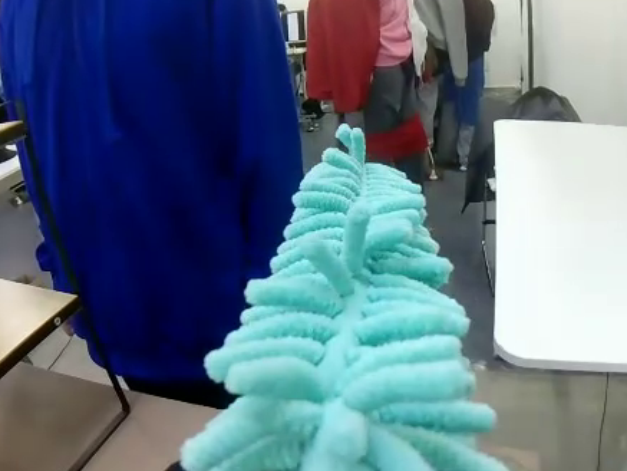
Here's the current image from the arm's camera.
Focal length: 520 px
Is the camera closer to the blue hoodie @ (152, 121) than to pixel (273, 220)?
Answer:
yes
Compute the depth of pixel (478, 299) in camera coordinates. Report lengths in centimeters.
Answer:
about 211.1 cm
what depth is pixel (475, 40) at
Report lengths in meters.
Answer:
about 2.797 m
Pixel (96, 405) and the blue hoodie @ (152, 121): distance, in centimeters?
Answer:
about 35.6 cm
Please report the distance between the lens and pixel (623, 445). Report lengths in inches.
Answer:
about 50.4 in
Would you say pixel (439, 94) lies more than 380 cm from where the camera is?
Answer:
no
